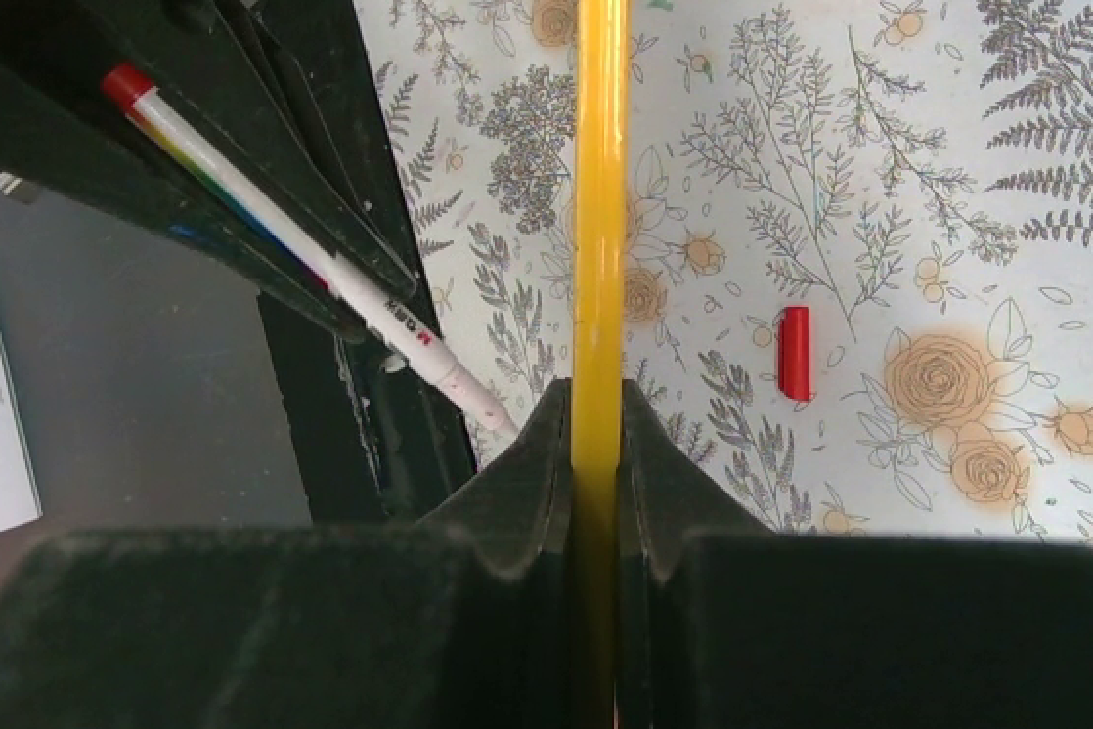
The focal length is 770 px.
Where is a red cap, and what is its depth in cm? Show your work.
Pixel: (796, 323)
Edge pixels: (796, 307), (796, 399)
Span in the image = 399 - 307 = 92 px
Actual span ≈ 4.1 cm
Distance = focal length × actual span / span in the image = 770 × 4.1 / 92 = 34.3 cm
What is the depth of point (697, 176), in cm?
36.4
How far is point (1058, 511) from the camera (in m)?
0.31
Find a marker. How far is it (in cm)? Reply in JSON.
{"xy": [124, 85], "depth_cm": 16.0}
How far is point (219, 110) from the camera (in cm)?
15.5
